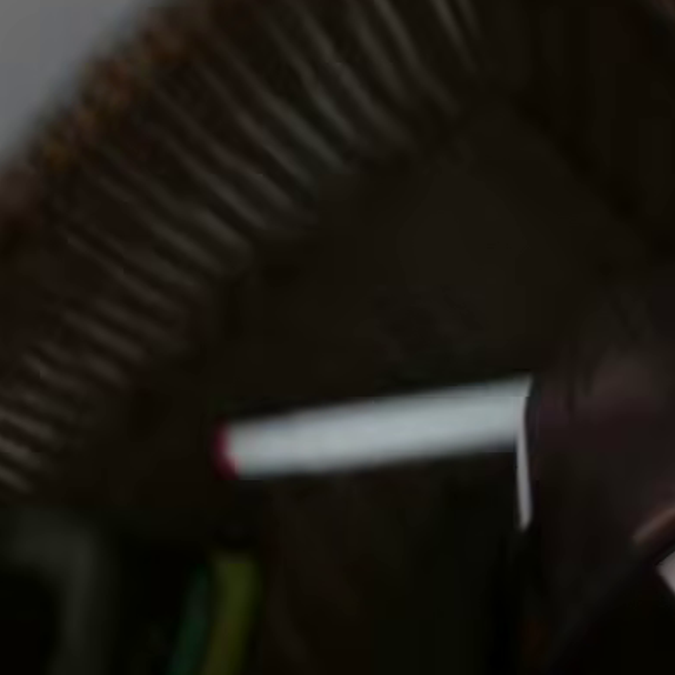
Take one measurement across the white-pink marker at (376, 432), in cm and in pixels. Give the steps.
Actual span ≈ 2.1 cm
Endpoints: (372, 401), (382, 465)
Apparent span = √((382 - 372)² + (465 - 401)²) = 65 px
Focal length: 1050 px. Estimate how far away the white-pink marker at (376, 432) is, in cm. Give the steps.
Depth = focal length · actual span / apparent span = 1050 · 2.1 / 65 = 33.9 cm
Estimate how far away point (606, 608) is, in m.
0.091
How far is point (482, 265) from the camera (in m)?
0.351
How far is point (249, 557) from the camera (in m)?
0.346
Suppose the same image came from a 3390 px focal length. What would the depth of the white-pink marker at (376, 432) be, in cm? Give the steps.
Depth = focal length · actual span / apparent span = 3390 · 2.1 / 65 = 109.5 cm
